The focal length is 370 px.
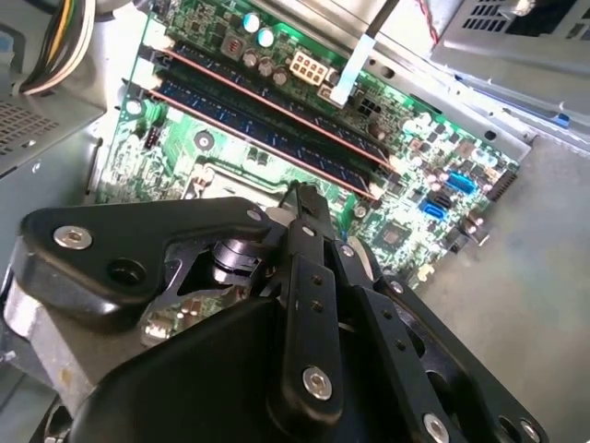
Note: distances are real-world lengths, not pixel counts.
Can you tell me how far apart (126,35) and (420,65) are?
171 mm

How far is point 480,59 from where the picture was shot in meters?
0.167

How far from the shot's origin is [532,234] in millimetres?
220

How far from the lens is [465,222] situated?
26.0 cm

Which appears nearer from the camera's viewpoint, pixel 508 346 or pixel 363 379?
pixel 363 379

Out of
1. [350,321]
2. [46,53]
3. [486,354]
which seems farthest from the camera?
[486,354]

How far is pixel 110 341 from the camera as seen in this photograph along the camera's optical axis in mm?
64

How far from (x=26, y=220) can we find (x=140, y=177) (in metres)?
0.177

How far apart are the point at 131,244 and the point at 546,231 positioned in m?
0.228

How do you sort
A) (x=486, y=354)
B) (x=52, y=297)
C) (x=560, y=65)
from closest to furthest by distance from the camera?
(x=52, y=297) < (x=560, y=65) < (x=486, y=354)

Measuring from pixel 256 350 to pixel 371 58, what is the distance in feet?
0.635

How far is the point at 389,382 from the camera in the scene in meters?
0.071

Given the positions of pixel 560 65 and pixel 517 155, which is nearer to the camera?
pixel 560 65

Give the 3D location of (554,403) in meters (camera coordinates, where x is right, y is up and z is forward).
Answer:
(0.122, -0.086, 0.169)

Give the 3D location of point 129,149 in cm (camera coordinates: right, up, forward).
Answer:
(-10.1, 4.4, 22.3)

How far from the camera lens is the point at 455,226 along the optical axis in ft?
0.866

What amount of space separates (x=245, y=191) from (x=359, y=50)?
0.108 meters

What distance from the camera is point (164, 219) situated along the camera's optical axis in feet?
0.284

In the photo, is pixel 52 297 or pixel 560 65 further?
pixel 560 65

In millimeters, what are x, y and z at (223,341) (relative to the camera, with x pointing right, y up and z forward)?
(-14, -23, 71)

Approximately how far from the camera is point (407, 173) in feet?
0.795

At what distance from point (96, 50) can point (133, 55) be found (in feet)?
0.067

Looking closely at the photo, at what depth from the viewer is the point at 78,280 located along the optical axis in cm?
6.2
